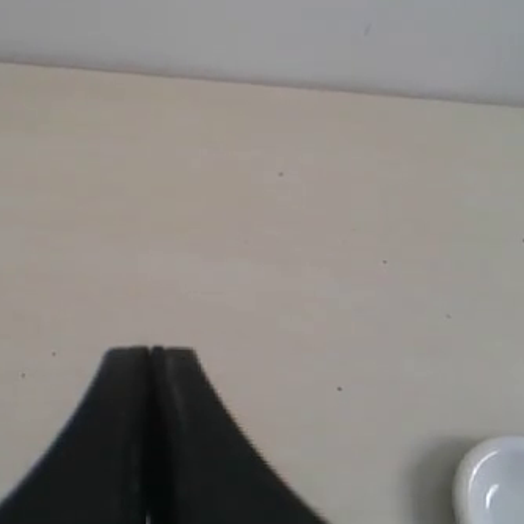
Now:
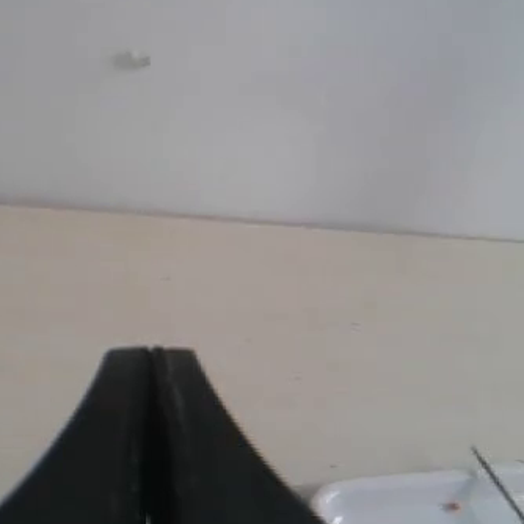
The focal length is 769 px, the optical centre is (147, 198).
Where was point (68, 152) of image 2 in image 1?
[158, 7]
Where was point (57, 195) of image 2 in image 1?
[142, 60]
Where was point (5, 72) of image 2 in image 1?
out of view
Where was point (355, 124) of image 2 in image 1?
out of view
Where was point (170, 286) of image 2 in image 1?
[284, 184]
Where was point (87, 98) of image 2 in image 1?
out of view
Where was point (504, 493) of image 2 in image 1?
out of view
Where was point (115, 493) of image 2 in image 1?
on the gripper
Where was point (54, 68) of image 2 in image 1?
out of view
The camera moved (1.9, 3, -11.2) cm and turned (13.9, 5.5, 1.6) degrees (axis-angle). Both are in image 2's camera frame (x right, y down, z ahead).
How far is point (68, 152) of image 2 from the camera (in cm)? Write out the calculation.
In image 1: (158, 7)
Lens distortion: small
Corrected for the turn = (158, 7) rotated by (-13.9, -5.5, -1.6) degrees = (82, 198)
Parallax in y = 198 - 152 = 46 px
Pixels from centre = 198 - 198 = 0 px
Depth = (focal length * move down - pixels from centre * move ahead) / parallax = (769 * 3 - 0 * (-11.2)) / 46 = (2307 - 0) / 46 = 2307 / 46 = 50.2 cm
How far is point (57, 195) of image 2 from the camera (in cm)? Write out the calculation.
In image 1: (142, 60)
Lens distortion: small
Corrected for the turn = (142, 60) rotated by (-13.9, -5.5, -1.6) degrees = (67, 249)
Parallax in y = 249 - 195 = 54 px
Pixels from centre = 249 - 198 = 51 px
Depth = (focal length * move down - pixels from centre * move ahead) / parallax = (769 * 3 - 51 * (-11.2)) / 54 = (2307 - (-571.2)) / 54 = 2878.2 / 54 = 53.3 cm
